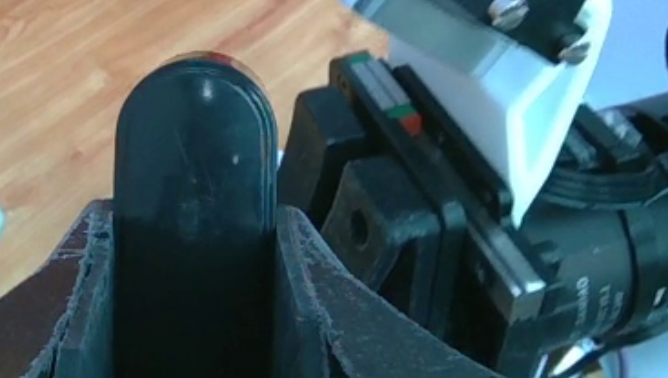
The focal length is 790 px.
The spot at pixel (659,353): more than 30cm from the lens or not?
yes

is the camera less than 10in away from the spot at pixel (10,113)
no

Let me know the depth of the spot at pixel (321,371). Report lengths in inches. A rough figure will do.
3in

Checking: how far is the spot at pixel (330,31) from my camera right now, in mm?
699mm

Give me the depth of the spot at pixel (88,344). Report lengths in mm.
86mm

